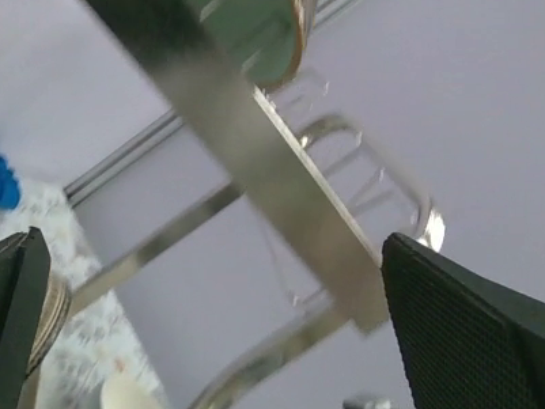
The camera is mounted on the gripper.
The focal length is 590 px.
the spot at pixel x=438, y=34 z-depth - 35.0 inches
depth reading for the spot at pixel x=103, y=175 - 38.2 inches
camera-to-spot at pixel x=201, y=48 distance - 8.4 inches
